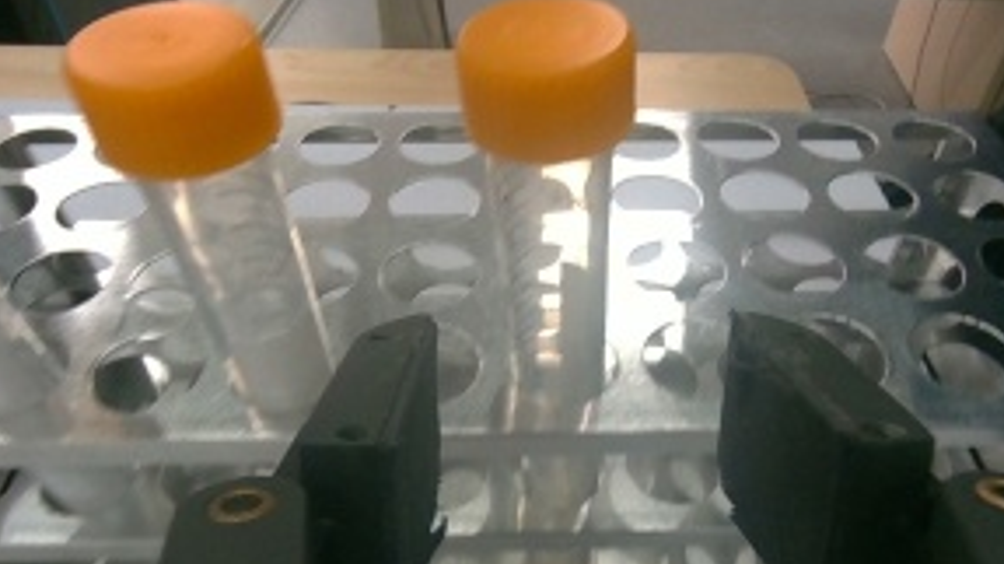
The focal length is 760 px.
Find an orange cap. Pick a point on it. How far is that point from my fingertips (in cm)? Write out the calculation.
Where the fingertips would meet: at (587, 429), depth ≈ 11.2 cm
Orange cap: at (547, 43), depth ≈ 8.5 cm
Forward = object depth - fingertip depth = 8.5 - 11.2 = -2.7 cm
Right of the fingertips ≈ -0.7 cm
Down from the fingertips ≈ -4.5 cm
Straight-line distance = √(forward² + right² + down²) = √((-2.7)² + (-0.7)² + (-4.5)²) = 5.3 cm
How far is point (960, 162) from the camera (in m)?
0.17
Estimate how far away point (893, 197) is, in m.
0.17
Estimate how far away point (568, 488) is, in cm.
14.2
